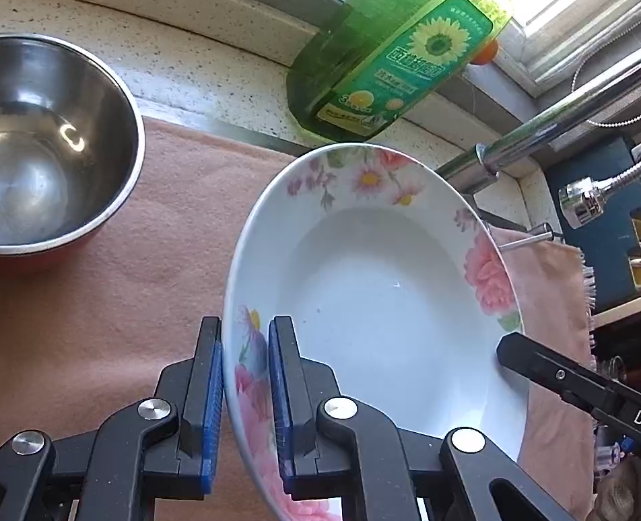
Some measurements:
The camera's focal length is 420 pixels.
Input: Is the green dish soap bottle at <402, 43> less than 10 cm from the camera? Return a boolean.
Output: false
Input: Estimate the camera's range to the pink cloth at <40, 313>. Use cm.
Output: The depth is 15.1 cm.
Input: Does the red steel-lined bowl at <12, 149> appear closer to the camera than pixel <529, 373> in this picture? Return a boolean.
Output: true
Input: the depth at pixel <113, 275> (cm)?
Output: I'd say 17.9 cm.
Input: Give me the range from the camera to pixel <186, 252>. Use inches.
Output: Maybe 8.2 in.
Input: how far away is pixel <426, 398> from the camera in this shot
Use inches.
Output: Somewhere near 7.4 in.
